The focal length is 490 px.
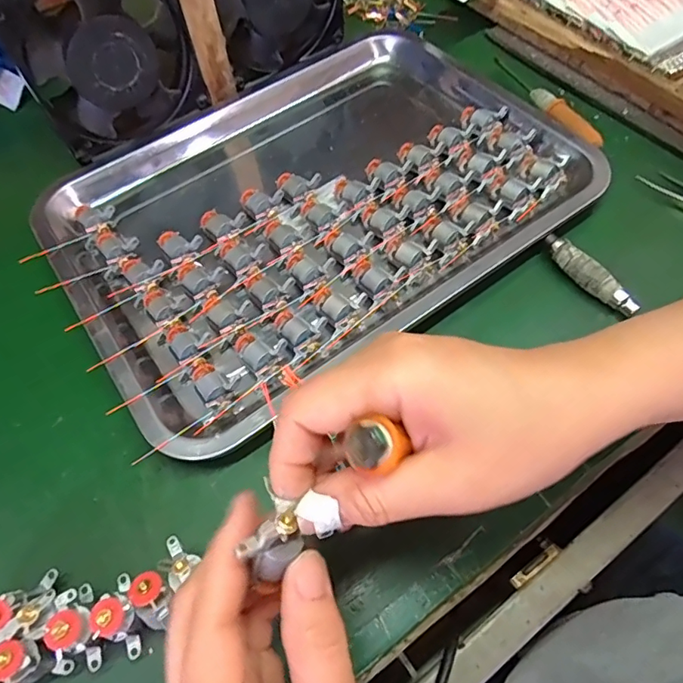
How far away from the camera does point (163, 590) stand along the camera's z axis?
215 millimetres

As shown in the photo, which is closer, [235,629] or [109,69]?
[235,629]

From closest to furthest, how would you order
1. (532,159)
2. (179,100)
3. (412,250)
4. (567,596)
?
(567,596), (412,250), (532,159), (179,100)

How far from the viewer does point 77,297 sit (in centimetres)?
31.3

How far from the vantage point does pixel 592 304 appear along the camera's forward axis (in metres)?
0.310

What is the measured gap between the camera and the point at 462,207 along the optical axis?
33.8 centimetres

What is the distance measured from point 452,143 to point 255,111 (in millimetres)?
204

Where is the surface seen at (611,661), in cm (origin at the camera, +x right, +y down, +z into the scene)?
(18.6, 22.0, 33.9)

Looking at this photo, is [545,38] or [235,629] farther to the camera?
[545,38]

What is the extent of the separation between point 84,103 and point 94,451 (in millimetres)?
265

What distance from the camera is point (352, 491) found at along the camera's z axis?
0.537 feet

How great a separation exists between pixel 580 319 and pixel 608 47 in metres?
0.231

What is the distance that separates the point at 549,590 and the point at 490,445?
0.554 feet

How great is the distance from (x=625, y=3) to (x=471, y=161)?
0.632 feet

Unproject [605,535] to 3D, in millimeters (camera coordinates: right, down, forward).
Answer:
(151, 111, 283)

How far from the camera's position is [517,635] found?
26.1cm

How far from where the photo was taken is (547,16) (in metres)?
0.412

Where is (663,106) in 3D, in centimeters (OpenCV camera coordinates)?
(23.9, -17.4, 36.6)

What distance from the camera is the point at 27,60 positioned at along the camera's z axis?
1.085 feet

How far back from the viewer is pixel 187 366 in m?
0.292

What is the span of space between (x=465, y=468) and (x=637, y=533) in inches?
7.70

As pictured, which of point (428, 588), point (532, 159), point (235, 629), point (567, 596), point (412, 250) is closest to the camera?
point (235, 629)
